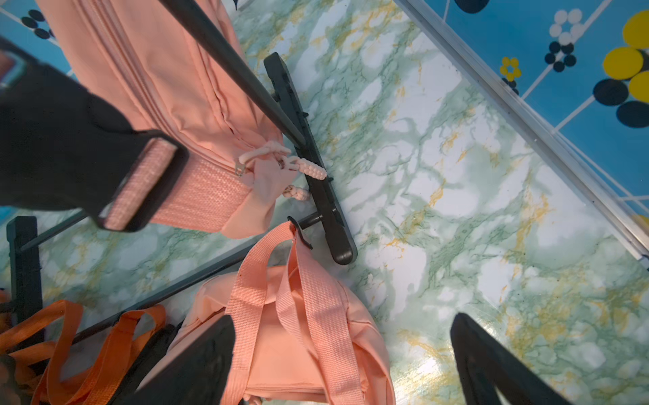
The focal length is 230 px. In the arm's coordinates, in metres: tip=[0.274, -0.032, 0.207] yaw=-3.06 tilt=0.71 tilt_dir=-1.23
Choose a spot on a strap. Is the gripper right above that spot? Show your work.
Strap: pixel (244, 308)
Where the gripper would land: (372, 278)
Error right in the picture ≈ -0.136 m
Error up in the picture ≈ -0.028 m
Picture right, in the arm's axes = (cos(yaw), sin(yaw)) = (cos(-3.06), sin(-3.06)) = (-0.997, -0.082)
Picture up, in the arm's axes = (-sin(yaw), cos(yaw)) = (0.082, -0.997)
Move = error right × picture right + error up × picture up = -0.136 × (-0.997, -0.082) + (-0.028) × (0.082, -0.997) = (0.133, 0.039) m
New position = tip + move = (0.274, -0.032) + (0.133, 0.039) = (0.407, 0.007) m
Length of the move = √(0.133² + 0.039²) = 0.139 m
Lined up (within 0.02 m)? 0.139 ≥ 0.02, so no
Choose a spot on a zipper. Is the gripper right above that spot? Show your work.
Zipper: pixel (106, 30)
Where the gripper would land: (372, 278)
Error right in the picture ≈ -0.151 m
Error up in the picture ≈ 0.160 m
Picture right, in the arm's axes = (cos(yaw), sin(yaw)) = (cos(-3.06), sin(-3.06)) = (-0.997, -0.082)
Picture up, in the arm's axes = (-sin(yaw), cos(yaw)) = (0.082, -0.997)
Move = error right × picture right + error up × picture up = -0.151 × (-0.997, -0.082) + 0.160 × (0.082, -0.997) = (0.164, -0.147) m
New position = tip + move = (0.274, -0.032) + (0.164, -0.147) = (0.438, -0.179) m
Length of the move = √(0.164² + (-0.147)²) = 0.220 m
Lined up (within 0.02 m)? 0.220 ≥ 0.02, so no
